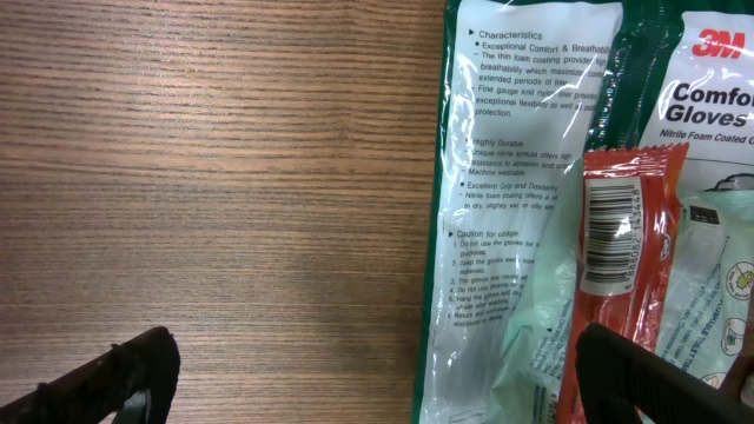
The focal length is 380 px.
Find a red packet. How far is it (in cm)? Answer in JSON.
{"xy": [632, 206], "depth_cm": 10.0}
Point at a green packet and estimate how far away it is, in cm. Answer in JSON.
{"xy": [700, 342], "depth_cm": 12.6}
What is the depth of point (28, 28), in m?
0.129
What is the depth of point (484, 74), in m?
0.126
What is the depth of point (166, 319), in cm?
15.9
